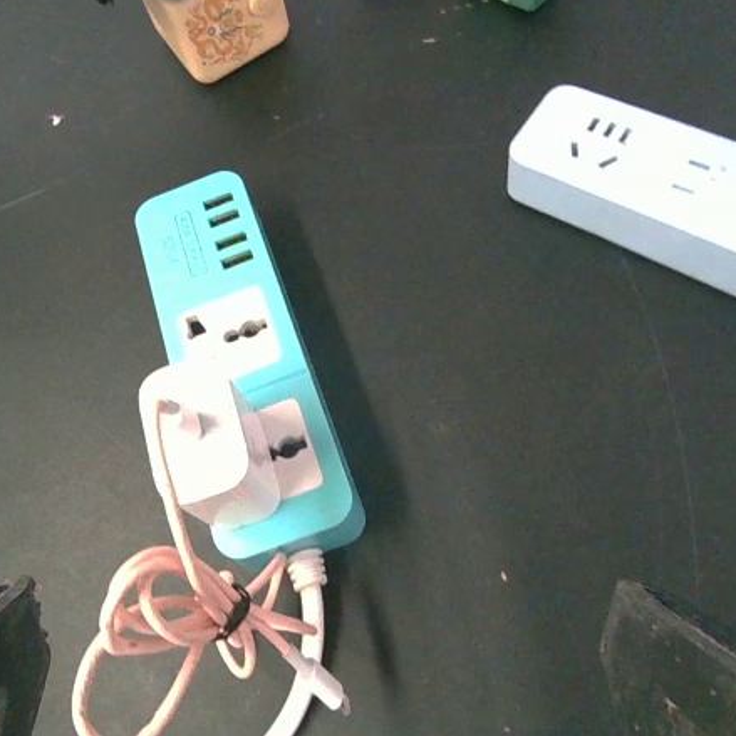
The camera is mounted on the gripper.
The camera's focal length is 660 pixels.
Measuring the teal power strip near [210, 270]'s sideways offset from the gripper along the camera's left-to-right axis, is it positive or negative?
Answer: Negative
Scanning this image right to left, as in Arabic, would you reach the teal power strip after or before the centre?
Answer: After
Should a person facing the camera turn right to look at the beige plug near [218, 27]?
Answer: Yes
If you had to nudge the beige plug near [218, 27] out of the gripper's reach, which direction, left or right, in the camera frame would you nudge it?
Answer: Left
